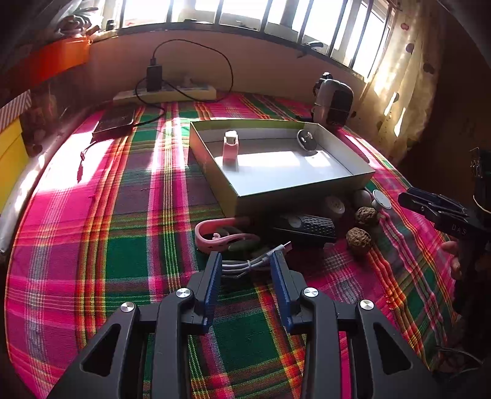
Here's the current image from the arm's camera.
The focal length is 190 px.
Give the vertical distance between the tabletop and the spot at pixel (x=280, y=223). 0.8 inches.
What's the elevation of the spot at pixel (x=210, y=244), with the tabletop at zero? 0.6 inches.
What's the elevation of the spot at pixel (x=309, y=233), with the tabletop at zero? 0.8 inches.
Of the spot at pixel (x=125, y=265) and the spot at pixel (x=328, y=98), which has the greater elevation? The spot at pixel (x=328, y=98).
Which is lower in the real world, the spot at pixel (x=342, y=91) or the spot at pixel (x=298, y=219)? The spot at pixel (x=298, y=219).
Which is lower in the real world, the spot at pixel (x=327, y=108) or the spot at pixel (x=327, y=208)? The spot at pixel (x=327, y=208).
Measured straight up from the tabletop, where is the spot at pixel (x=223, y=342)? 0.0 inches.
